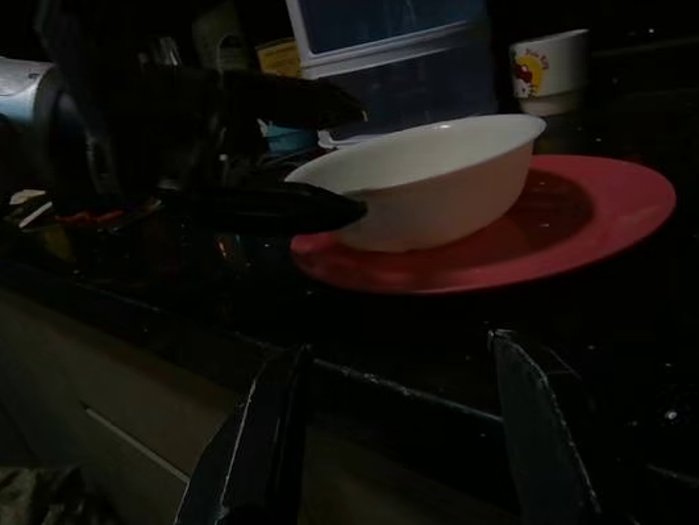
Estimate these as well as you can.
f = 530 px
> How far into the scene is the spot at pixel (275, 191), counting from the camera?
[A] 34.3 centimeters
[B] 49.0 centimeters
[C] 24.0 centimeters
[D] 69.8 centimeters
[C] 24.0 centimeters
> please estimate depth for the spot at pixel (213, 486)
[A] 4.6 centimeters
[B] 7.0 centimeters
[B] 7.0 centimeters
> the depth at the spot at pixel (396, 204)?
[A] 35.9 centimeters
[B] 12.9 centimeters
[C] 18.1 centimeters
[D] 25.5 centimeters
[D] 25.5 centimeters
> In this image, which is closer: the spot at pixel (331, 42) or the spot at pixel (424, 190)?
[A] the spot at pixel (331, 42)
[B] the spot at pixel (424, 190)
[B] the spot at pixel (424, 190)
> Kindly provide the distance between the spot at pixel (275, 191) and the spot at pixel (586, 82).
[A] 49.6 centimeters
[B] 79.7 centimeters
[A] 49.6 centimeters
> So how far away from us is the spot at pixel (321, 13) in this picture?
[A] 60.7 centimeters
[B] 27.9 centimeters
[A] 60.7 centimeters
> If I drew a straight line from the spot at pixel (321, 13) to the spot at pixel (331, 42), how long would it be?
[A] 5.5 centimeters
[B] 9.5 centimeters
[C] 3.2 centimeters
[D] 16.4 centimeters
[C] 3.2 centimeters
> Depth reading at the spot at pixel (586, 82)?
[A] 59.6 centimeters
[B] 107.9 centimeters
[A] 59.6 centimeters
